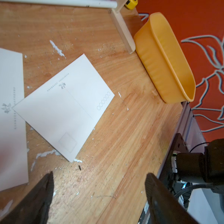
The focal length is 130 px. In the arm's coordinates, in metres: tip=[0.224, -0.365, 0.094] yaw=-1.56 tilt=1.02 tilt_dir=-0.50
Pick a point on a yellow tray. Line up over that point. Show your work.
Yellow tray: pixel (165, 57)
Where the gripper would land: (59, 172)
Error right in the picture ≈ 0.208 m
Error up in the picture ≈ 0.231 m
Picture right, in the arm's axes = (cos(yaw), sin(yaw)) = (cos(-1.56), sin(-1.56)) = (0.011, -1.000)
Picture up, in the arm's axes = (-sin(yaw), cos(yaw)) = (1.000, 0.011)
Move = error right × picture right + error up × picture up = 0.208 × (0.011, -1.000) + 0.231 × (1.000, 0.011) = (0.233, -0.205) m
Target = tip + move = (0.224, -0.365) + (0.233, -0.205) = (0.457, -0.570) m
Length of the move = √(0.233² + (-0.205)²) = 0.310 m
Lined up before moving (within 0.02 m)? 0.310 ≥ 0.02, so no
